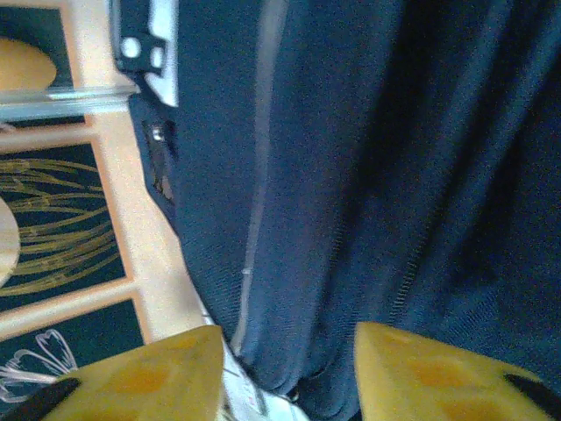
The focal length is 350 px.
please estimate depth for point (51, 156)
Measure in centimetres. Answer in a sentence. The camera is separated from point (51, 156) by 71.4 cm.
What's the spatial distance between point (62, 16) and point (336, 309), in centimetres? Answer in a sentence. The straight-line distance between point (62, 16) and point (336, 309) is 66.2 cm.
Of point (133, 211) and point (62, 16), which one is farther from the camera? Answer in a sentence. Ranking point (62, 16) and point (133, 211) by depth, the farther comes out as point (133, 211).
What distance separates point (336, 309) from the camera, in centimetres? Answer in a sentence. The distance from the camera to point (336, 309) is 14.3 cm.
